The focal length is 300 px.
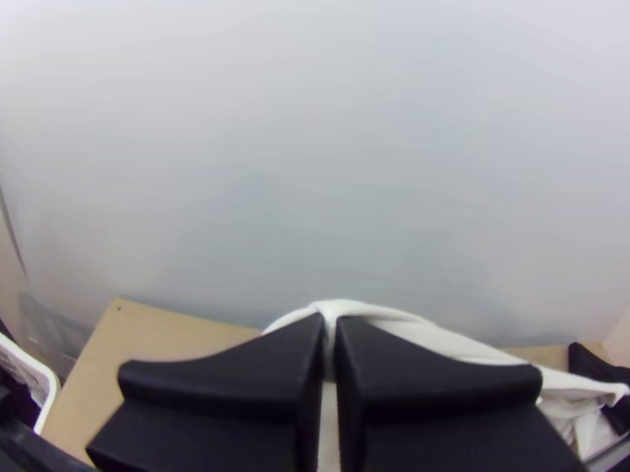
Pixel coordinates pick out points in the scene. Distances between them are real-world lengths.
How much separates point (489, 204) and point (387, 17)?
316 millimetres

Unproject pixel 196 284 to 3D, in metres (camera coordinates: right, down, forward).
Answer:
(-0.211, 0.085, 0.502)

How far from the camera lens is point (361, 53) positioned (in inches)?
12.39

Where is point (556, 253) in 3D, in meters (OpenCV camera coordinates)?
(0.487, 0.034, 0.465)

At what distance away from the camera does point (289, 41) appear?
30.8 centimetres

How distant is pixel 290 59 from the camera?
0.320 metres

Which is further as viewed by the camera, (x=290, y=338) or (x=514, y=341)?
(x=514, y=341)

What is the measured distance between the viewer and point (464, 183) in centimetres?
40.3

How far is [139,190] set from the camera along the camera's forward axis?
16.12 inches

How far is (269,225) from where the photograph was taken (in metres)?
0.446

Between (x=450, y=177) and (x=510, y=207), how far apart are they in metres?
0.132

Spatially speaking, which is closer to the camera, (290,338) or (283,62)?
(290,338)

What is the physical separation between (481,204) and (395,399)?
46.1 cm

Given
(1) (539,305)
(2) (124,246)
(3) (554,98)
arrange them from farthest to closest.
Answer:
(1) (539,305) → (2) (124,246) → (3) (554,98)

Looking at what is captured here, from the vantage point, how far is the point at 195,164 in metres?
0.394

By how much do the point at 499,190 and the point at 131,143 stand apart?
0.558 meters

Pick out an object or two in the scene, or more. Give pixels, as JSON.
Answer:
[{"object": "cloth", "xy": [394, 324]}]

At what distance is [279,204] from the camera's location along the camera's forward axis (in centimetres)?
42.8
